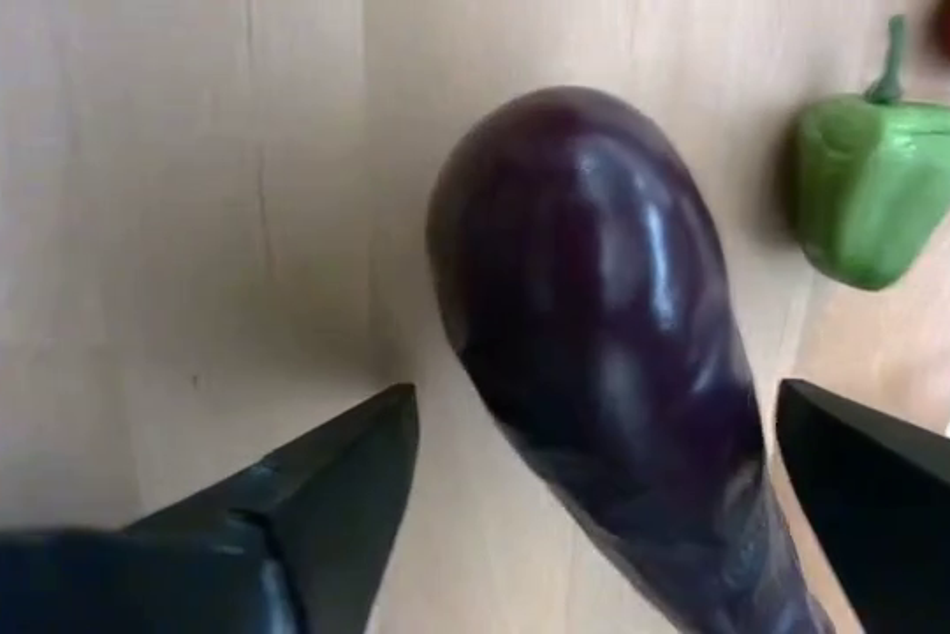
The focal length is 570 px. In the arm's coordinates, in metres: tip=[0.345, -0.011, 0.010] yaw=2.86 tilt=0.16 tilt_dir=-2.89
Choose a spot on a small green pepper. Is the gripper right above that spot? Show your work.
Small green pepper: at (880, 168)
Spot straight below the gripper: (587, 416)
Error right in the picture ≈ 0.047 m
Error up in the picture ≈ 0.047 m
Picture right, in the arm's axes = (cos(yaw), sin(yaw)) = (cos(2.86), sin(2.86)) = (-0.961, 0.278)
Picture up, in the arm's axes = (-sin(yaw), cos(yaw)) = (-0.278, -0.961)
Move = error right · picture right + error up · picture up = 0.047 · (-0.961, 0.278) + 0.047 · (-0.278, -0.961) = (-0.058, -0.032) m
Target = tip + move = (0.345, -0.011) + (-0.058, -0.032) = (0.287, -0.043) m
Length of the move = √((-0.058)² + (-0.032)²) = 0.066 m
Lined up (within 0.02 m)? 0.066 ≥ 0.02, so no
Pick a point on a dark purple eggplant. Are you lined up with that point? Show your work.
Dark purple eggplant: at (600, 335)
Spot straight below the gripper: (587, 416)
Error right in the picture ≈ -0.007 m (measured in the arm's xy plane; from this camera angle, the point appears right of the landing spot)
Error up in the picture ≈ 0.028 m
Picture right, in the arm's axes = (cos(yaw), sin(yaw)) = (cos(2.86), sin(2.86)) = (-0.961, 0.278)
Picture up, in the arm's axes = (-sin(yaw), cos(yaw)) = (-0.278, -0.961)
Move = error right · picture right + error up · picture up = -0.007 · (-0.961, 0.278) + 0.028 · (-0.278, -0.961) = (-0.001, -0.029) m
Target = tip + move = (0.345, -0.011) + (-0.001, -0.029) = (0.344, -0.040) m
Length of the move = √((-0.001)² + (-0.029)²) = 0.029 m
Lined up (within 0.02 m)? 0.029 ≥ 0.02, so no
